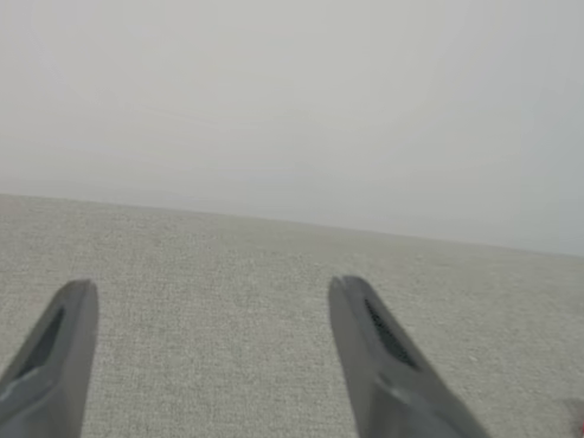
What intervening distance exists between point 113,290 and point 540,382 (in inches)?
9.27

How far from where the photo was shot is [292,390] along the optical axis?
0.286 metres

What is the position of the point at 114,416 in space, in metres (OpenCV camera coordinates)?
(-0.080, 0.089, 0.254)

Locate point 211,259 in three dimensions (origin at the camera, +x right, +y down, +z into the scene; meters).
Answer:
(-0.053, 0.026, 0.369)

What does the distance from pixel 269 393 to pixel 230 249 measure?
0.408ft

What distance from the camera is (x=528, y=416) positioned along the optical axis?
0.976ft

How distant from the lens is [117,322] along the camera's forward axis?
30.6cm

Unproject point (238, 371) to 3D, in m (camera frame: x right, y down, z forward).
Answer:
(-0.028, 0.076, 0.291)

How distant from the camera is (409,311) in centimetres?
35.5

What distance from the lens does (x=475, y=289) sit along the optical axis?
0.384m

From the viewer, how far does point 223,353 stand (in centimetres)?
29.9

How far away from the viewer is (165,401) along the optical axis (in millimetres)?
265

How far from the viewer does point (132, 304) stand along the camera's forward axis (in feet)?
1.049

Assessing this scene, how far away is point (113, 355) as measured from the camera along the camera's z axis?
0.284m
